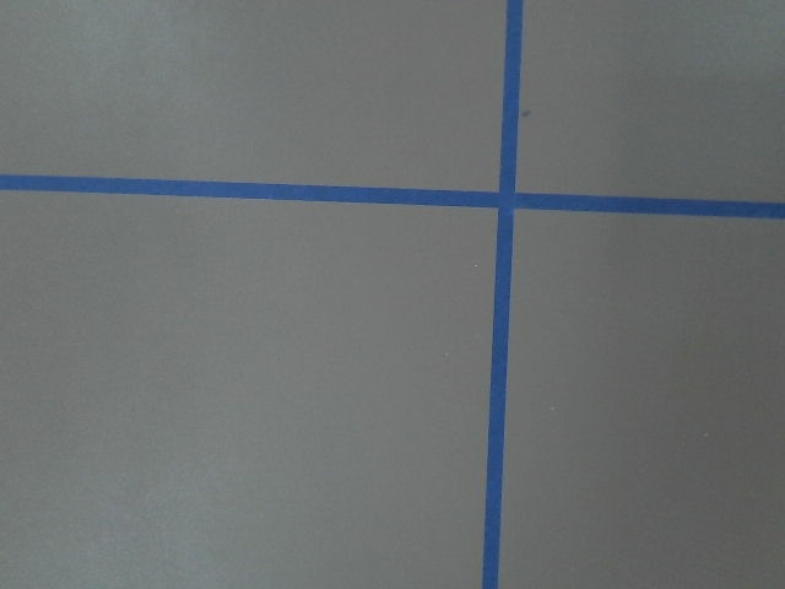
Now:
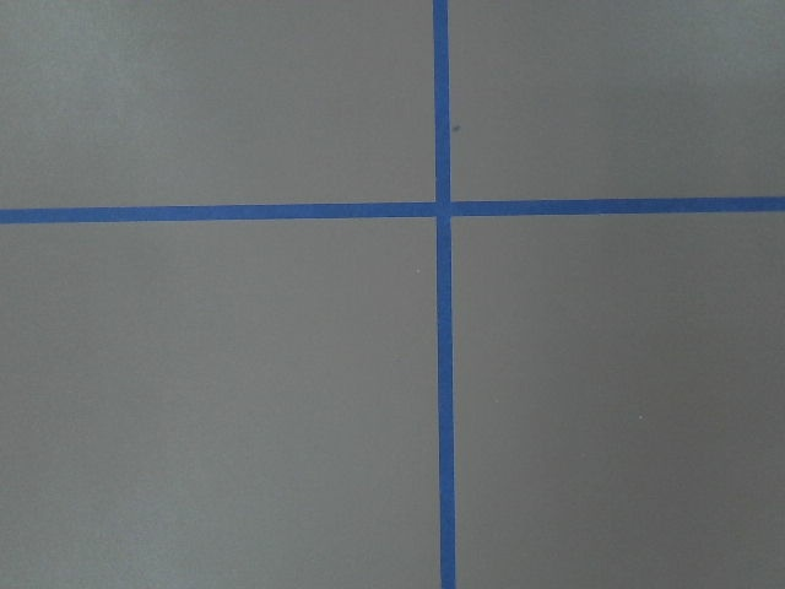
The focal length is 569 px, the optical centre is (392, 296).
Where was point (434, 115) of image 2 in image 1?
[503, 98]
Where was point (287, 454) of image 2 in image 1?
[327, 449]
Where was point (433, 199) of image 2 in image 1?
[496, 189]
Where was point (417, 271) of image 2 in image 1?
[474, 265]
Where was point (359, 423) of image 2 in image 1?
[404, 422]
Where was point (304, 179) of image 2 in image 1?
[359, 160]
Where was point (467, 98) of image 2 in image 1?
[540, 81]
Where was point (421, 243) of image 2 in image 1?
[480, 235]
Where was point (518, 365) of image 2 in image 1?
[575, 370]
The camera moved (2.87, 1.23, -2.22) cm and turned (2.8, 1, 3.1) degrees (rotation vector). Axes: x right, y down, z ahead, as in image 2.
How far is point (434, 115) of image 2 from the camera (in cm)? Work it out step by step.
In image 1: (503, 98)
Lens distortion: small
Corrected for the turn = (503, 98) rotated by (-2.8, -1, -3.1) degrees = (481, 124)
Shift in x = 481 − 434 = 47 px
Pixels from centre = 481 − 392 = 89 px
Depth = (focal length × move right − pixels from centre × move ahead) / shift = (569 × 2.87 − 89 × (-2.22)) / 47 = (1633.03 − (-197.58)) / 47 = 1830.61 / 47 = 38.9 cm
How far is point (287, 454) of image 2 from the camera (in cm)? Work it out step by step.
In image 1: (327, 449)
Lens distortion: small
Corrected for the turn = (327, 449) rotated by (-2.8, -1, -3.1) degrees = (325, 483)
Shift in x = 325 − 287 = 38 px
Pixels from centre = 325 − 392 = -67 px
Depth = (focal length × move right − pixels from centre × move ahead) / shift = (569 × 2.87 − (-67) × (-2.22)) / 38 = (1633.03 − 148.74) / 38 = 1484.29 / 38 = 39.1 cm
